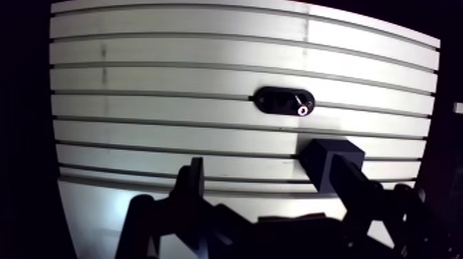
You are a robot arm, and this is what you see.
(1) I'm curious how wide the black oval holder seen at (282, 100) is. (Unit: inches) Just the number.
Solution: 1.7
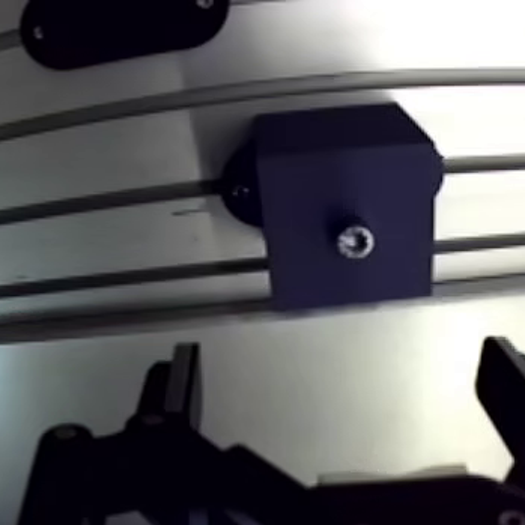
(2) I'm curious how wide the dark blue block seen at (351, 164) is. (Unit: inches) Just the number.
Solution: 2.9
